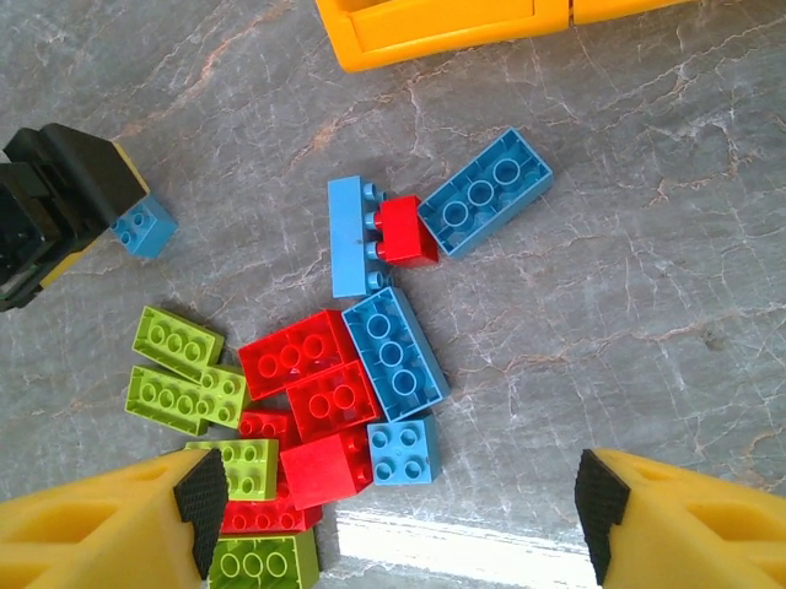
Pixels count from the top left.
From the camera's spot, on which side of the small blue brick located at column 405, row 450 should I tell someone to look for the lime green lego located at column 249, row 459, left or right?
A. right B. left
B
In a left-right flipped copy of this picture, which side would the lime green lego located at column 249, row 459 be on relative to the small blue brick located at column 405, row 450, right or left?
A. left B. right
B
